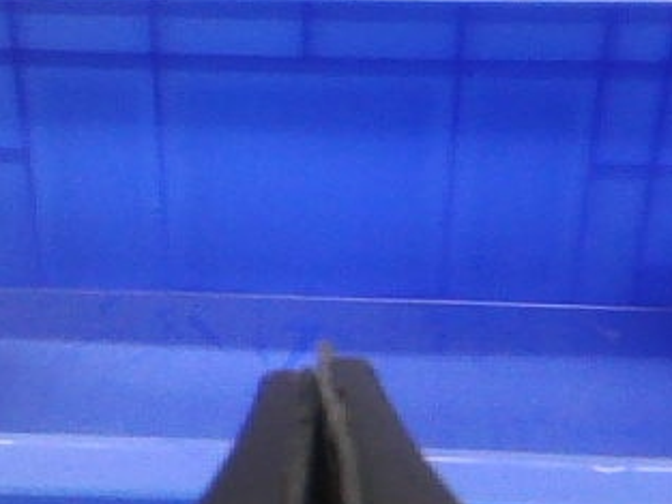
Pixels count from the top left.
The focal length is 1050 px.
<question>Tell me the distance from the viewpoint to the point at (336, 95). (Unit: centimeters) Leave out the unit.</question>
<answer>48.1</answer>
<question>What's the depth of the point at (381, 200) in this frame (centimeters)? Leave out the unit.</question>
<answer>50.7</answer>
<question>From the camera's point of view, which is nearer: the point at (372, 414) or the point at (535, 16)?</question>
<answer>point at (372, 414)</answer>
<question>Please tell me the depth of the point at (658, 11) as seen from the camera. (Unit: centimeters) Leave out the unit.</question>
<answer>46.1</answer>
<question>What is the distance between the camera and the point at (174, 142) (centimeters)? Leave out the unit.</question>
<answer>49.4</answer>
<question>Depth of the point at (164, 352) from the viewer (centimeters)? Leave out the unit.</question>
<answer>49.4</answer>
